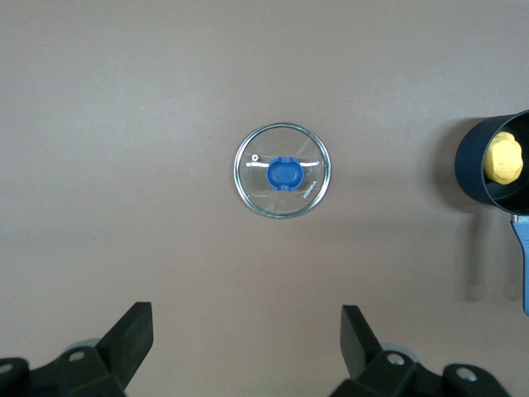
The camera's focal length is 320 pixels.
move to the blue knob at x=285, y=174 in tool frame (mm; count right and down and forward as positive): (+40, -76, +371)
